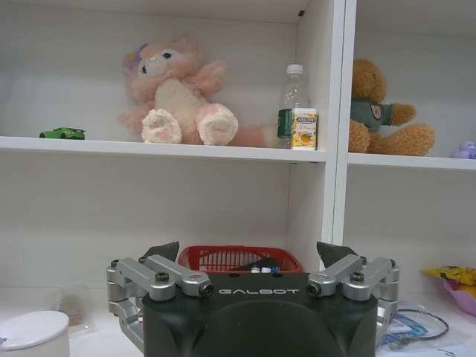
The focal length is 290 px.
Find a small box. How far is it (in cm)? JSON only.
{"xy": [305, 117], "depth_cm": 52.9}
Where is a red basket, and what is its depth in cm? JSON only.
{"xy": [204, 258], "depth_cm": 71.4}
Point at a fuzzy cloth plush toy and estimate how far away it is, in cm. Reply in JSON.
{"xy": [413, 140], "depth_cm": 53.5}
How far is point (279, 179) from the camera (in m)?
0.729
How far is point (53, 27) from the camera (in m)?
0.677
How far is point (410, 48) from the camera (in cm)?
72.9
